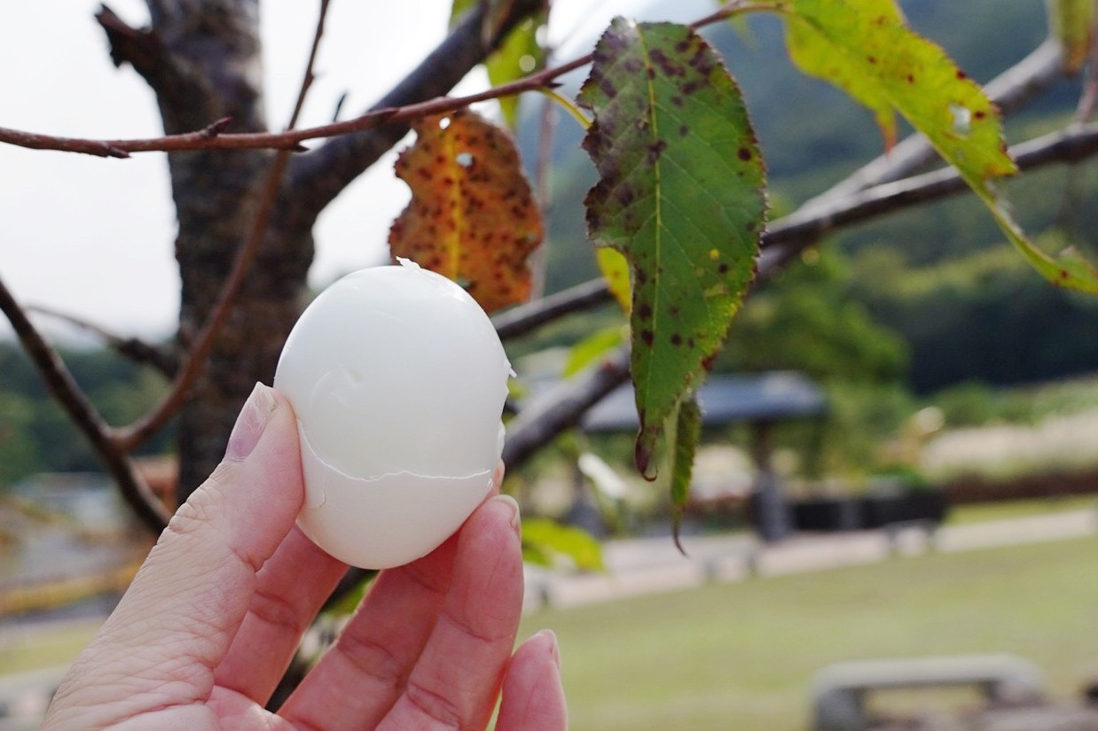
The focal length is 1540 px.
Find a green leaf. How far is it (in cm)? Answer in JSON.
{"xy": [671, 202], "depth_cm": 32.3}
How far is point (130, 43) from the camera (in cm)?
44.1
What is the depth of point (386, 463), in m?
0.413
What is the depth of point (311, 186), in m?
0.459
